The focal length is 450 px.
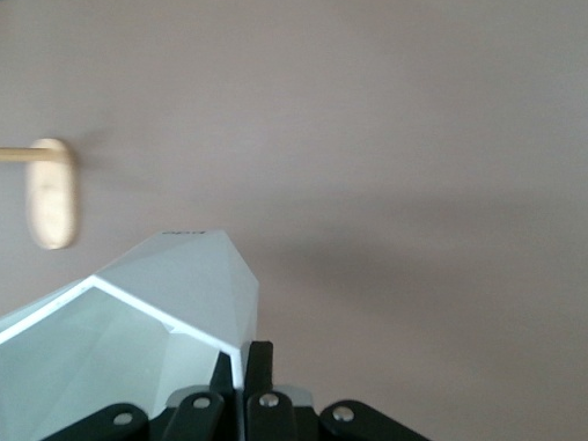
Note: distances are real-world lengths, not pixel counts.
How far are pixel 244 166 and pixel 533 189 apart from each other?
1.146ft

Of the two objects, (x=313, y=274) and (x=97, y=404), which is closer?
(x=97, y=404)

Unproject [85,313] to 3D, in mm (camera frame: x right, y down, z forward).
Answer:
(-85, 38, 181)

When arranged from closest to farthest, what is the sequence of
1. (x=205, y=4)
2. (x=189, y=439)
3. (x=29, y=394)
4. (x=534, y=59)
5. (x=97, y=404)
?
(x=189, y=439) → (x=29, y=394) → (x=97, y=404) → (x=534, y=59) → (x=205, y=4)

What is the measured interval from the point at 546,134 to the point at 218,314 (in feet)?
1.28

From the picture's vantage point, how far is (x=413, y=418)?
0.53 meters

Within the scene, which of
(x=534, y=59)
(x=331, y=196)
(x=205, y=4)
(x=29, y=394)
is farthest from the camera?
(x=205, y=4)

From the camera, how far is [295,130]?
56.4 centimetres

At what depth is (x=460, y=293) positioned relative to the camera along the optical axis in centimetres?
48.3

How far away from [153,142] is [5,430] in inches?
23.79

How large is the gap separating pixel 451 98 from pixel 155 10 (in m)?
0.47

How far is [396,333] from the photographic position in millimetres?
527

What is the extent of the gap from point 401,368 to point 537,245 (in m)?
0.20

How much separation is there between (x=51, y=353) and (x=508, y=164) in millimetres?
421

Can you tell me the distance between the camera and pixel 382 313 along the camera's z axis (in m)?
0.53

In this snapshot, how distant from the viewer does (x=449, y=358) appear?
498 millimetres

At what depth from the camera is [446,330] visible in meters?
0.50

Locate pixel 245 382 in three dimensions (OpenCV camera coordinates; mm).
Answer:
(-14, 47, 132)

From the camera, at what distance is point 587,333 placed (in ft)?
1.40

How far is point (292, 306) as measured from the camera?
0.60 metres

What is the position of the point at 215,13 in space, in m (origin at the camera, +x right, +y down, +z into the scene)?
(-0.109, -0.289, 0.606)

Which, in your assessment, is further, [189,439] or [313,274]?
[313,274]

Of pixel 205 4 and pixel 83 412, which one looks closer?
pixel 83 412
